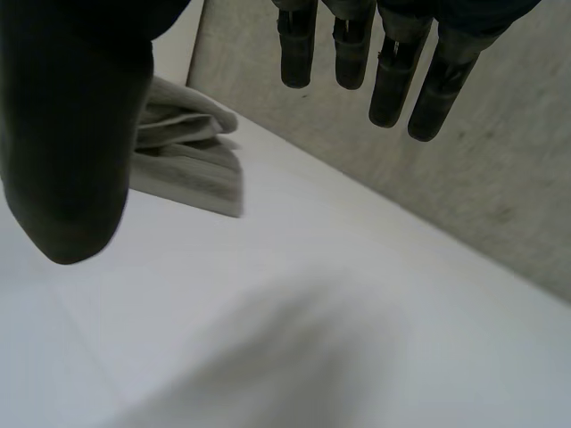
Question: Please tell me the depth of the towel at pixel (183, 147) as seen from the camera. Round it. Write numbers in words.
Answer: fifty-one centimetres

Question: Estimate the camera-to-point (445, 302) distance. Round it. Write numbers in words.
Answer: thirty-eight centimetres

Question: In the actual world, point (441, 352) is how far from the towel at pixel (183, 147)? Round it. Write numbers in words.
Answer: forty-one centimetres

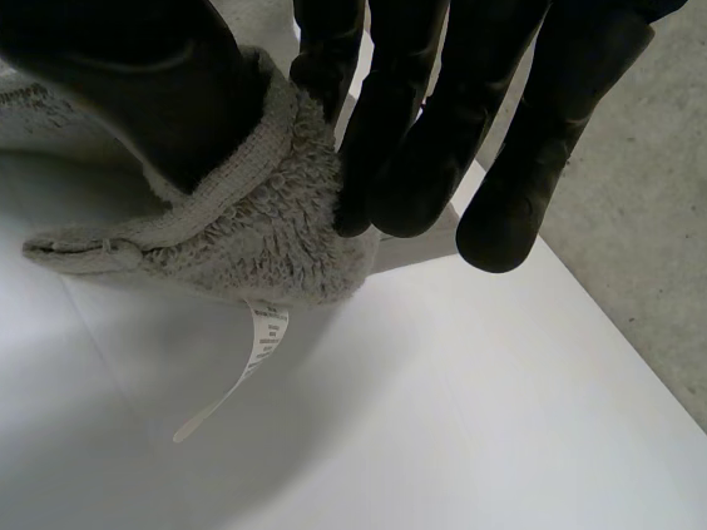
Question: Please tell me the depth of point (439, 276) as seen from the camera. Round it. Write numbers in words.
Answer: thirty-eight centimetres

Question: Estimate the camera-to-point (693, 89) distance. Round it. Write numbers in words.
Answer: fifty-one centimetres

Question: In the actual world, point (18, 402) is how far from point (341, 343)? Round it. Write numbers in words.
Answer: fifteen centimetres

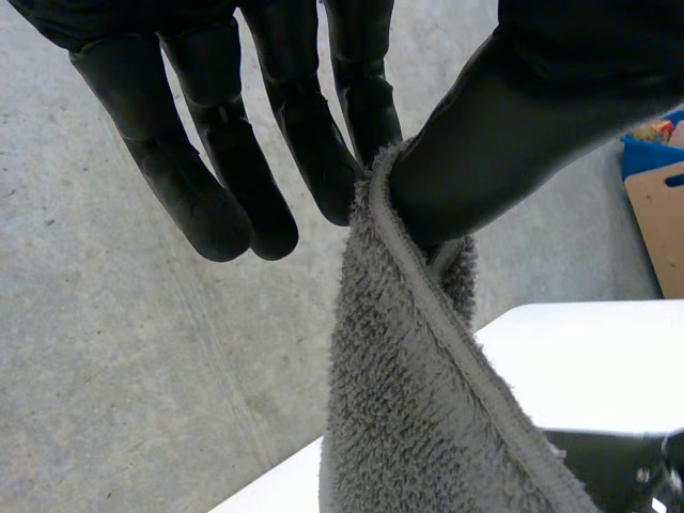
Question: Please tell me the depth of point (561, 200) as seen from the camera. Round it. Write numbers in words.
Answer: one hundred eleven centimetres

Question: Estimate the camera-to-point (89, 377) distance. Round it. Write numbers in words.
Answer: fifty-nine centimetres

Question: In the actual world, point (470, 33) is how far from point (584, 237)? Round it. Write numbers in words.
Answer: sixty-one centimetres

